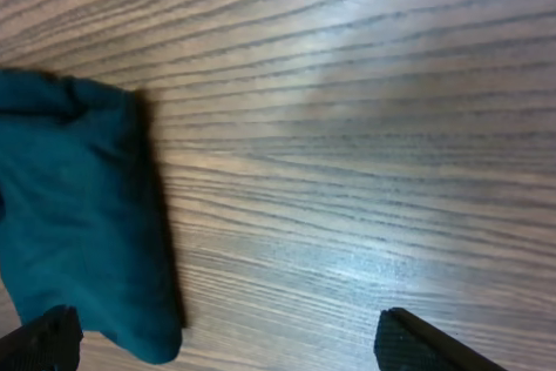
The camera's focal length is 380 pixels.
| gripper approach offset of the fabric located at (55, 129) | 6 in |
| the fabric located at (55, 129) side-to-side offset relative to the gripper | 4 in to the left |
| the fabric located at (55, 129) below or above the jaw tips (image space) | above |
